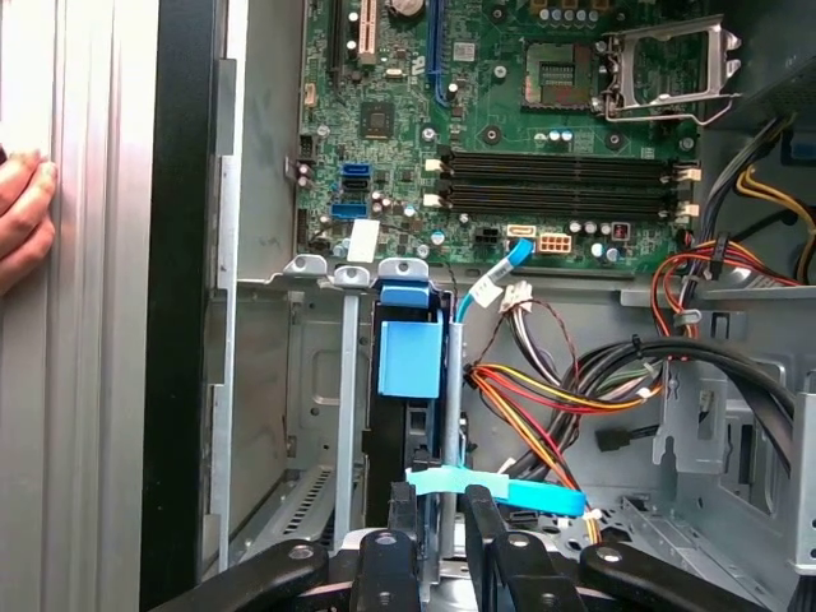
* **estimated width of the small chip seen at (375, 114):** 0.8 inches
* **depth at the small chip seen at (375, 114):** 12.2 inches
* **the motherboard seen at (460, 126) z distance from camera:** 12.2 inches
